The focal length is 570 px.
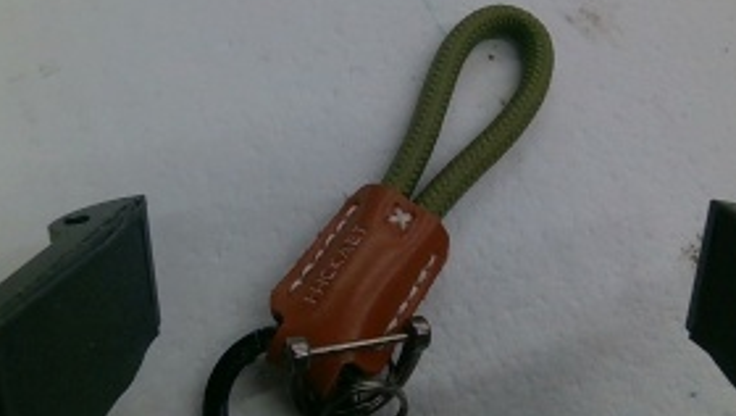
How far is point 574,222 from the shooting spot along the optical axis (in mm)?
135

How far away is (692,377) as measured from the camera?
124mm

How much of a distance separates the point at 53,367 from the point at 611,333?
0.356 ft

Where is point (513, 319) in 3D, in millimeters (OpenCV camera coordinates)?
(32, 24, 124)

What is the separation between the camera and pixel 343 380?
10.2 cm

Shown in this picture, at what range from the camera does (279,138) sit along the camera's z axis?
0.440 ft

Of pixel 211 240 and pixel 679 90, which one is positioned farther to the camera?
pixel 679 90

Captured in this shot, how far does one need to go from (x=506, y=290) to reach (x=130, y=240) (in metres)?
0.079

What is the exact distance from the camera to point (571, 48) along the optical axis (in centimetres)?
15.6

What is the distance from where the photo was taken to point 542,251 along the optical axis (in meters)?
0.131

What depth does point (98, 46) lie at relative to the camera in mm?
138

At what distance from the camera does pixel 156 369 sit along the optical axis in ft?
0.365

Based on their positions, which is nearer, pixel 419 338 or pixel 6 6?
pixel 419 338

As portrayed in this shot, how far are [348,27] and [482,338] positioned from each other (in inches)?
3.35

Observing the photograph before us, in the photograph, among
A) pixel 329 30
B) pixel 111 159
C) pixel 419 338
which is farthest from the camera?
pixel 329 30

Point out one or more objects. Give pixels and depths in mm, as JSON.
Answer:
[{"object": "keychain", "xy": [385, 269], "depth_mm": 109}]

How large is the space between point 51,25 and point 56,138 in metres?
0.032

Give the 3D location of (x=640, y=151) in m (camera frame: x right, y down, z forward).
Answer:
(0.070, -0.015, 0.146)
